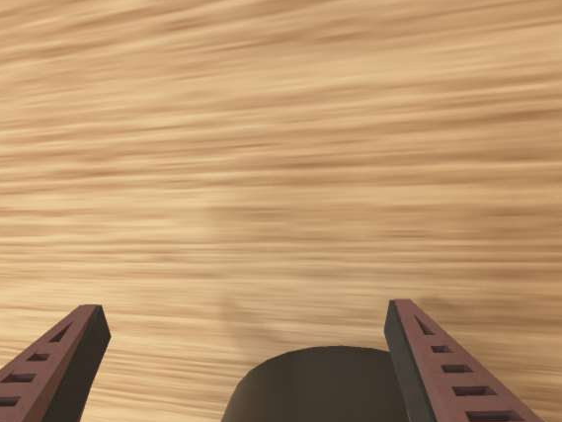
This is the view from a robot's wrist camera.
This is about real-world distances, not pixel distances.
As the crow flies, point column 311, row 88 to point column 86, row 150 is 0.07 metres.
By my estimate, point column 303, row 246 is 0.12 metres from the camera.
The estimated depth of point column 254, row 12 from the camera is 0.09 metres.
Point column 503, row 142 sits 0.09 metres from the camera.
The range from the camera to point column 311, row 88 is 0.10 metres.
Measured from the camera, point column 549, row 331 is 0.11 metres away.
